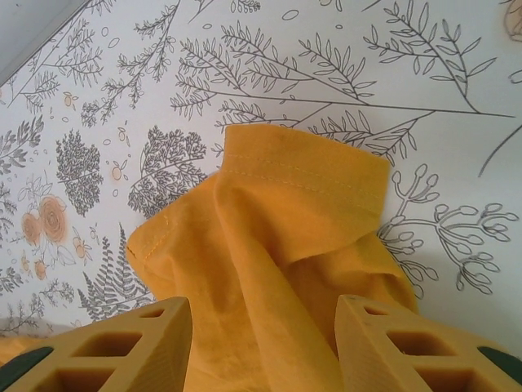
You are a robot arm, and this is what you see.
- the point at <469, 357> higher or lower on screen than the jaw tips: lower
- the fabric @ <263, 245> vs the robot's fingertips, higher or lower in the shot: higher
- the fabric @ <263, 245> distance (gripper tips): 4.7 cm
